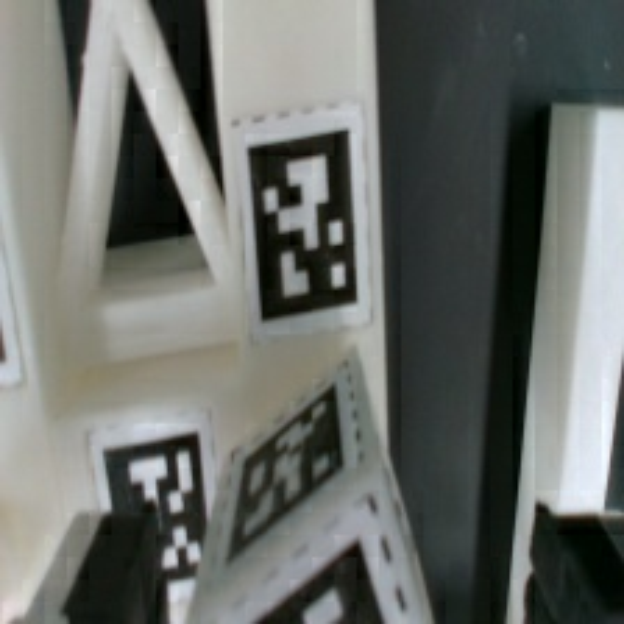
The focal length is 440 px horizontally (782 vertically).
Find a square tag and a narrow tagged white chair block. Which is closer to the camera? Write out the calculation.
Square tag: pixel (302, 179), depth ~ 8.6 cm
Narrow tagged white chair block: pixel (580, 307), depth ~ 16.8 cm
Compare the depths: 8.6 < 16.8
Closer: square tag
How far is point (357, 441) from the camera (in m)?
0.07
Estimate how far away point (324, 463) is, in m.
0.07
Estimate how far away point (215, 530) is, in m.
0.08
